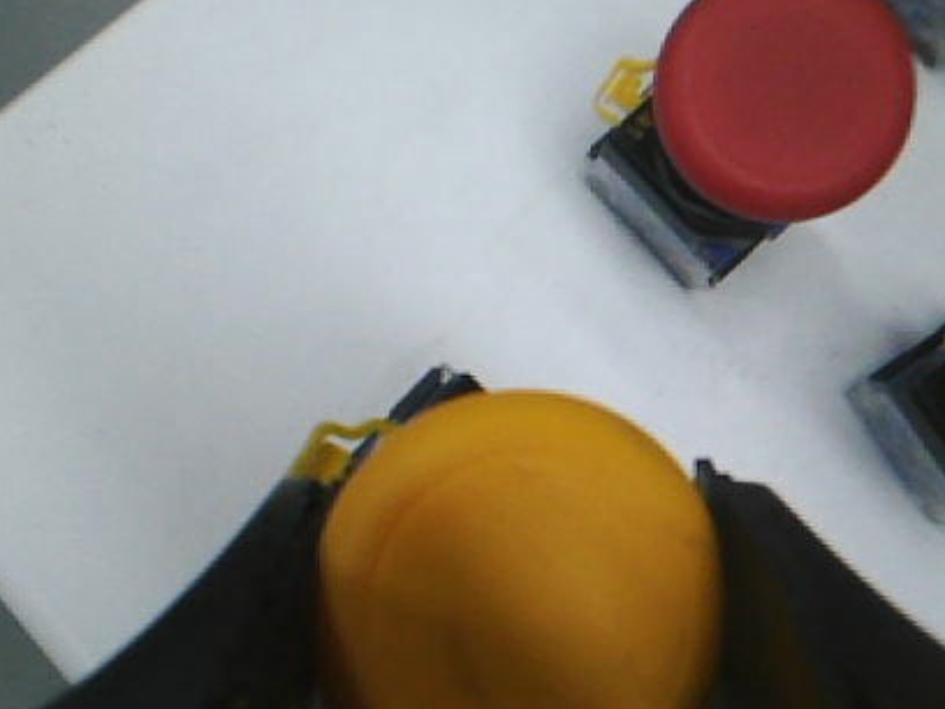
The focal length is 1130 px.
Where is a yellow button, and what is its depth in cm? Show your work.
Pixel: (522, 557)
Edges: (323, 612), (719, 612)
Size in the image = 719 − 323 = 396 px
True size ≈ 3.7 cm
Distance = focal length × true size ÷ size in the image = 1130 × 3.7 ÷ 396 = 10.6 cm
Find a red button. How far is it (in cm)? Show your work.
Pixel: (784, 82)
Edges: (654, 92), (913, 92)
Size in the image = 913 − 654 = 259 px
True size ≈ 3.8 cm
Distance = focal length × true size ÷ size in the image = 1130 × 3.8 ÷ 259 = 16.6 cm
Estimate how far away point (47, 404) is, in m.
0.230
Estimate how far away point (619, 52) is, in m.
0.243
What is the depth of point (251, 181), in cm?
23.6
